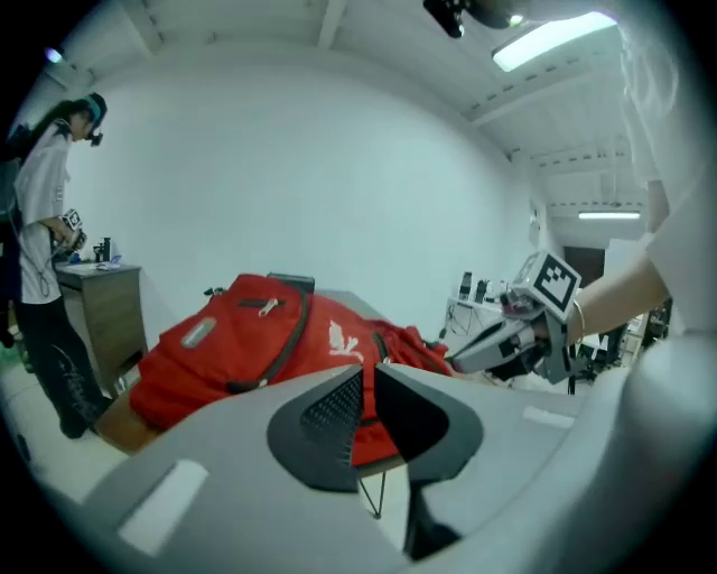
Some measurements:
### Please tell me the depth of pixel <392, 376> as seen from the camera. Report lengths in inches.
3.8 in

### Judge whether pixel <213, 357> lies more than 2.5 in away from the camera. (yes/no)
yes

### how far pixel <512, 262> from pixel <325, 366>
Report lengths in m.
2.511 m

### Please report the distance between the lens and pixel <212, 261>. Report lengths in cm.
81.7 cm

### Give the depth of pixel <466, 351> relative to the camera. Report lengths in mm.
191 mm

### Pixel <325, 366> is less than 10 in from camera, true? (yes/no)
yes

